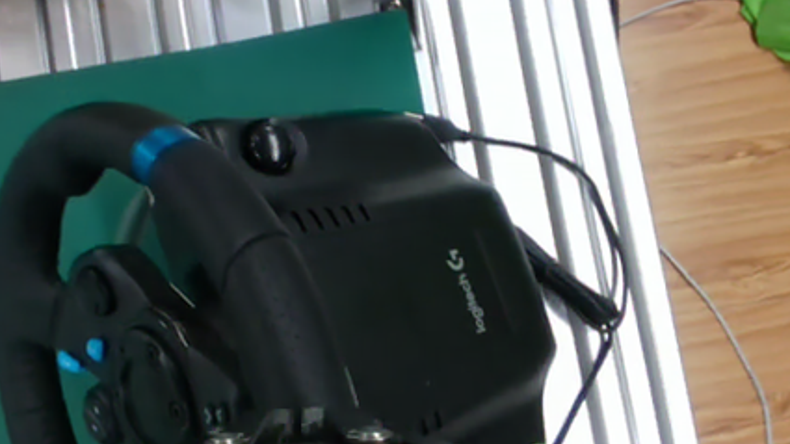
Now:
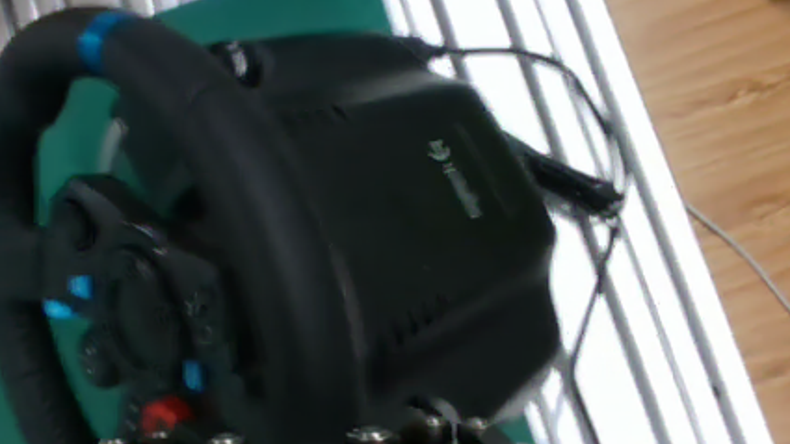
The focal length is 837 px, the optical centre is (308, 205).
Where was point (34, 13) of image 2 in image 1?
[67, 25]
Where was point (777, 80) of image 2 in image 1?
[777, 147]
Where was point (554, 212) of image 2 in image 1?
[553, 315]
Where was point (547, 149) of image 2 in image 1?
[555, 253]
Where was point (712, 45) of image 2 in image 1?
[721, 102]
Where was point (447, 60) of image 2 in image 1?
[469, 146]
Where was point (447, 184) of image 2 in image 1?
[460, 296]
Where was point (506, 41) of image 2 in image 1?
[531, 138]
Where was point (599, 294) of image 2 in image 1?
[583, 399]
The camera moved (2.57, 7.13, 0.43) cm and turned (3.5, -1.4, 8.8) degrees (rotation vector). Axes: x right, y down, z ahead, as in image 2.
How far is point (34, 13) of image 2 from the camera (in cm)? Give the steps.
Same point in image 1: (67, 25)
Lens distortion: small
Without the rotation = (67, 25) rotated by (-3.5, 1.4, -8.8) degrees = (71, 115)
Shift in y = 115 - 13 = 102 px
Pixels from centre = 115 - 205 = -90 px
Depth = (focal length * move down - pixels from centre * move ahead) / shift = (837 * 7.13 - (-90) * 0.43) / 102 = (5967.81 - (-38.7)) / 102 = 6006.51 / 102 = 58.9 cm
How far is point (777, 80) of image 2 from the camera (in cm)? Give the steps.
Same point in image 1: (777, 147)
Lens distortion: small
Without the rotation = (777, 147) rotated by (-3.5, 1.4, -8.8) degrees = (791, 124)
Shift in y = 124 - 80 = 44 px
Pixels from centre = 124 - 205 = -81 px
Depth = (focal length * move down - pixels from centre * move ahead) / shift = (837 * 7.13 - (-81) * 0.43) / 44 = (5967.81 - (-34.83)) / 44 = 6002.64 / 44 = 136.4 cm
